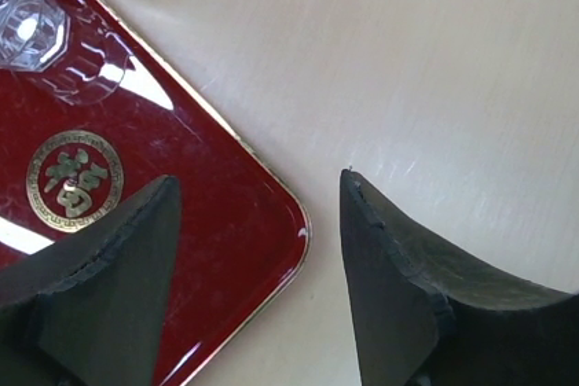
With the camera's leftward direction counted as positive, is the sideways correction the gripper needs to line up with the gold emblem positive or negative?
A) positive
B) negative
A)
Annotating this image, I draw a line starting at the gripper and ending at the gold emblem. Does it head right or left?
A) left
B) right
A)
